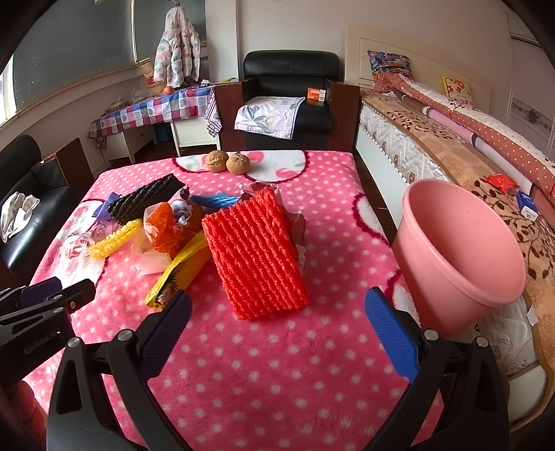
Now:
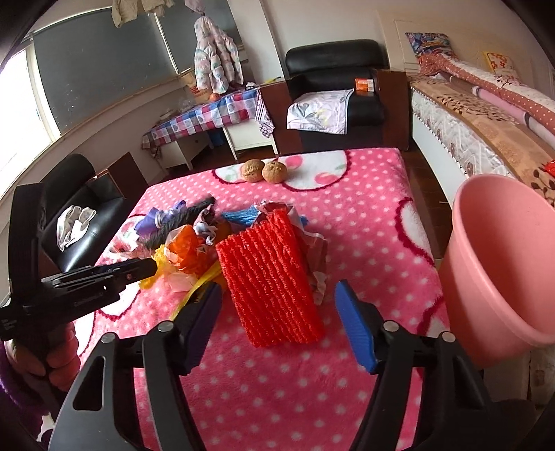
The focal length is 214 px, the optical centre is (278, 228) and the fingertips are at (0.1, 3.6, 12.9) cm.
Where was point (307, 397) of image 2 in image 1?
[301, 362]
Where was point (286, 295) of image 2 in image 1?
[275, 264]
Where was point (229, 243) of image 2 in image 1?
[217, 217]
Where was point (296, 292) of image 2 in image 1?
[285, 261]
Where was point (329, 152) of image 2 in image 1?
[288, 150]
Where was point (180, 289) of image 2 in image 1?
[152, 270]
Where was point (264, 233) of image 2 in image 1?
[253, 208]
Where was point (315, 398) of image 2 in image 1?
[309, 362]
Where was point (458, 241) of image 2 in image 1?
[410, 229]
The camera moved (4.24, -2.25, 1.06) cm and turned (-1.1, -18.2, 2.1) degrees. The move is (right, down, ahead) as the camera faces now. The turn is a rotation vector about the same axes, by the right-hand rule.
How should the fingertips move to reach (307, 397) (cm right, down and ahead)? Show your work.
Same point in image 1: (301, 362)
Lens distortion: large, but it mostly cancels out here
With the camera's turn undone = (301, 362) rotated by (1.1, 18.2, -2.1) degrees = (379, 366)
Parallax in x = 379 − 307 = 72 px
Pixels from centre = 379 − 278 = 101 px
Depth = (focal length × move right − pixels from centre × move ahead) / parallax = (214 × 4.24 − 101 × 1.06) / 72 = (907.36 − 107.06) / 72 = 800.3 / 72 = 11.1 cm
Right of the camera ≈ 2.0 cm
Down from the camera ≈ 11.4 cm
From the fingertips = (right, down, depth) − fingertips = (2.0, 11.4, 11.1) − (0.1, 3.6, 12.9) = (1.9, 7.8, -1.8) cm
Would the fingertips close on that exact spot? no
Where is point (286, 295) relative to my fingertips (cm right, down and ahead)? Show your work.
Same point in image 1: (275, 264)
Lens distortion: small
With the camera's turn undone = (275, 264) rotated by (1.1, 18.2, -2.1) degrees = (346, 260)
Parallax in x = 346 − 286 = 60 px
Pixels from centre = 346 − 278 = 68 px
Depth = (focal length × move right − pixels from centre × move ahead) / parallax = (214 × 4.24 − 68 × 1.06) / 60 = (907.36 − 72.08) / 60 = 835.28 / 60 = 13.9 cm
Right of the camera = (x − centre x) × depth / focal length = (286 − 278) × 13.9 / 214 = 0.5 cm
Down from the camera = (y − centre y) × depth / focal length = (295 − 228) × 13.9 / 214 = 4.4 cm
From the fingertips = (right, down, depth) − fingertips = (0.5, 4.4, 13.9) − (0.1, 3.6, 12.9) = (0.4, 0.8, 1.0) cm
Would the fingertips close on that exact spot? maybe
